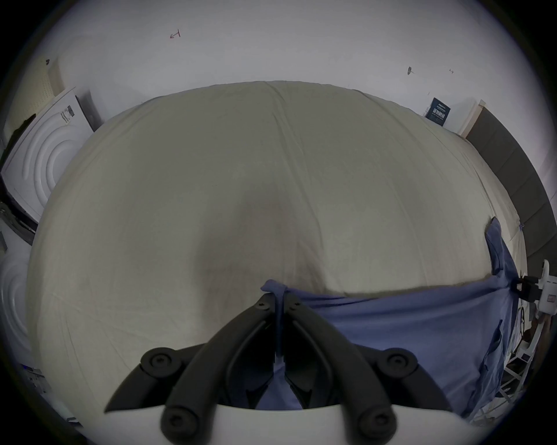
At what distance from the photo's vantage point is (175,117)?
291 mm

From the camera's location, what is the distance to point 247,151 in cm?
22.0

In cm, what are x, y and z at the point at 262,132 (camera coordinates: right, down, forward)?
(-2.6, -15.0, 24.5)

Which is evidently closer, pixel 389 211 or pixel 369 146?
pixel 389 211

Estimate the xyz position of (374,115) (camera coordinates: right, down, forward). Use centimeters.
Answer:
(24.9, -28.1, 32.4)

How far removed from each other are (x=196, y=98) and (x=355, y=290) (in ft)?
1.859

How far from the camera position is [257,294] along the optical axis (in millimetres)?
137

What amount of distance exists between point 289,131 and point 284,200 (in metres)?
0.145

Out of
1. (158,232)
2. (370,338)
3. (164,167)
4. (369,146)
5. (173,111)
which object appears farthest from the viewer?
(173,111)

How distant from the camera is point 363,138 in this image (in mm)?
258

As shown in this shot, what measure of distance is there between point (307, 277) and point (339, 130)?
0.867ft

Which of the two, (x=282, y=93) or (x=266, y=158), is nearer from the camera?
(x=266, y=158)

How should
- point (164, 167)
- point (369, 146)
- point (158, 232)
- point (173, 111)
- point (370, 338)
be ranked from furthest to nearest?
1. point (173, 111)
2. point (369, 146)
3. point (164, 167)
4. point (158, 232)
5. point (370, 338)

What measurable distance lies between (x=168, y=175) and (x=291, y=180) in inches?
6.91

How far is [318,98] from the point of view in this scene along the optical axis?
1.133ft

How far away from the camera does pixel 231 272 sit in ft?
0.477

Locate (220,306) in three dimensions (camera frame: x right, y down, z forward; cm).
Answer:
(-5.2, 7.5, 13.1)

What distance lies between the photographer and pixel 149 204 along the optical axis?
0.573ft

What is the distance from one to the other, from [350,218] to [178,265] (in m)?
0.192

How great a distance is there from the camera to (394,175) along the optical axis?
0.218 m

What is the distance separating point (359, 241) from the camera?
6.45 inches

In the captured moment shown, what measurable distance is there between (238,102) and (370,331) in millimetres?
468
